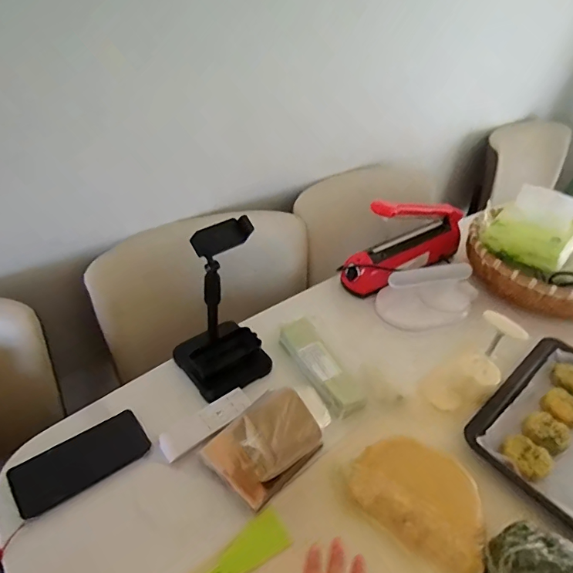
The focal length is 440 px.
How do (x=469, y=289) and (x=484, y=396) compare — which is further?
(x=469, y=289)

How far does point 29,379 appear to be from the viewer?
625mm

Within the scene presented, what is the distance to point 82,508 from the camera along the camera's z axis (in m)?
0.53

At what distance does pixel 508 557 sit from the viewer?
1.573ft

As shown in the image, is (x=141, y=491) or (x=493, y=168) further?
(x=493, y=168)

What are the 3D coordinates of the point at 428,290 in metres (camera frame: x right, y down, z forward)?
(0.275, 0.008, 0.862)

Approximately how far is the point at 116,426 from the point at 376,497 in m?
0.36

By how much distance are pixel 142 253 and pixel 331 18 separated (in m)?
1.05

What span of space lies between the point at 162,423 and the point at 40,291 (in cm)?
32.9

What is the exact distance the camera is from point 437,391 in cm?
68.6

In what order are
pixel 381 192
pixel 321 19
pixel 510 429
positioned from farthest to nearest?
1. pixel 321 19
2. pixel 381 192
3. pixel 510 429

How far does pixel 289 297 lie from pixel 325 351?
0.584ft

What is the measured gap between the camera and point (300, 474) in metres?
0.58

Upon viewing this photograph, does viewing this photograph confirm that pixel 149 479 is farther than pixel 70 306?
No

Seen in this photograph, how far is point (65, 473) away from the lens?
56.6cm

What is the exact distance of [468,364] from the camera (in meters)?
0.68

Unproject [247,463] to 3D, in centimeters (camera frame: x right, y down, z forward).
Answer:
(-4.9, 22.3, 55.3)

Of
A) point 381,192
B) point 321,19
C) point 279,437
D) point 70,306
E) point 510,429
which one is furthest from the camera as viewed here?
point 321,19

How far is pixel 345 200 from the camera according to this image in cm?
99.8

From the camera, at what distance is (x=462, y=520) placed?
1.701 ft

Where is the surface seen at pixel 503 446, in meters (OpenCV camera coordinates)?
(0.301, 0.222, 0.619)

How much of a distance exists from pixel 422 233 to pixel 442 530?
577mm

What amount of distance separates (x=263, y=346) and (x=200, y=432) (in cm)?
16.5
